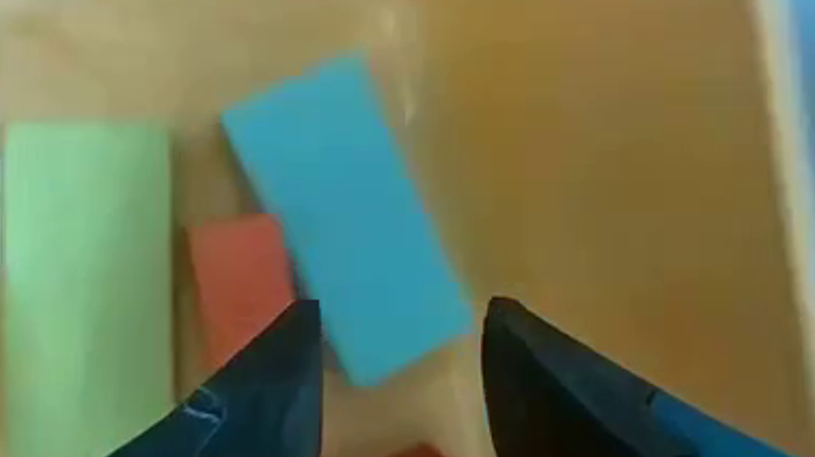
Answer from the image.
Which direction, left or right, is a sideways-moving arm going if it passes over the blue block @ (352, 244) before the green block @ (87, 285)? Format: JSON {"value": "left"}
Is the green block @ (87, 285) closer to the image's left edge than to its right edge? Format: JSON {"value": "yes"}
